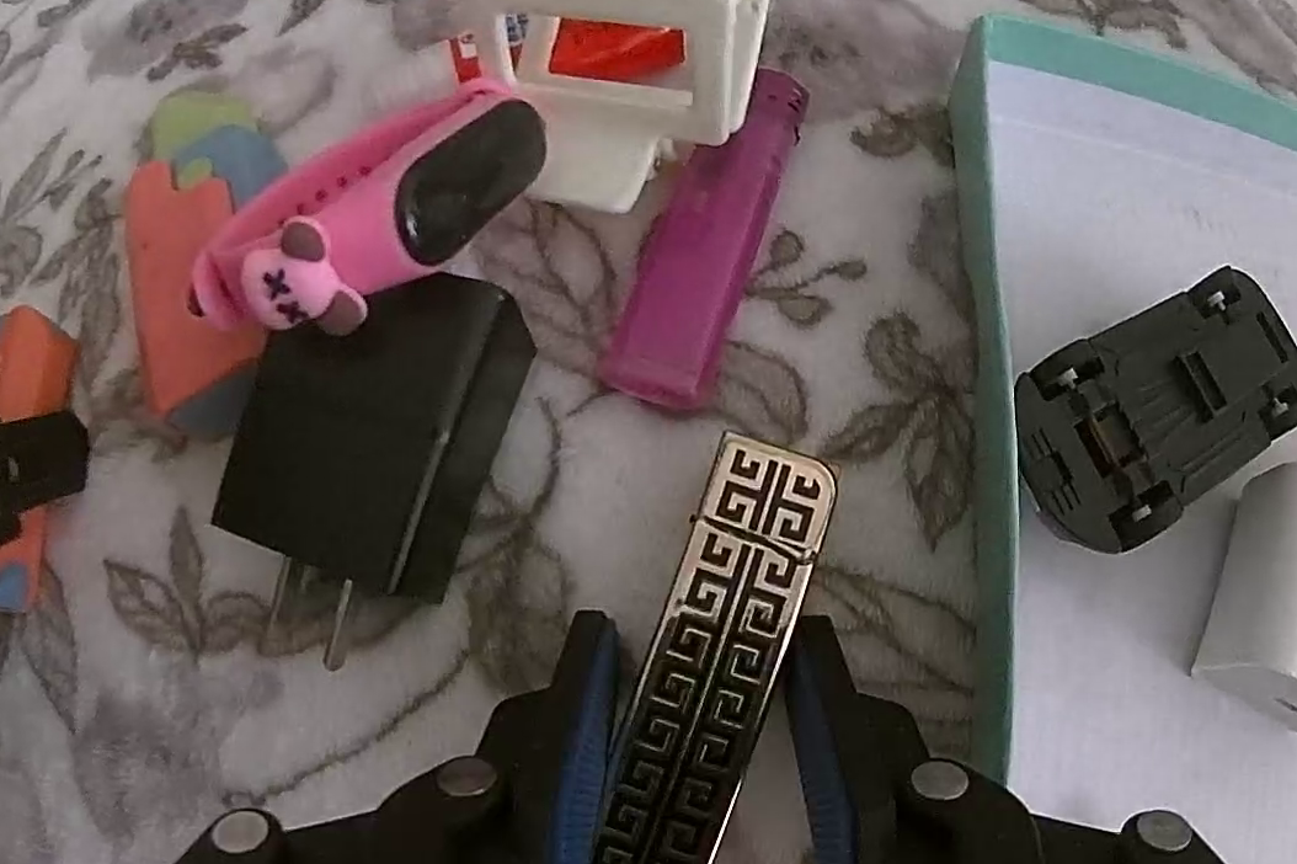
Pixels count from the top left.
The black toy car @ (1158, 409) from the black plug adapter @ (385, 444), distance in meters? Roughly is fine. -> 0.13
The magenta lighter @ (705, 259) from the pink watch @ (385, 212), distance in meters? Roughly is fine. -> 0.06
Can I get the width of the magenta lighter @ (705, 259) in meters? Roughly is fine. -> 0.02
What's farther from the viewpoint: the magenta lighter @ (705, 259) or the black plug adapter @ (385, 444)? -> magenta lighter
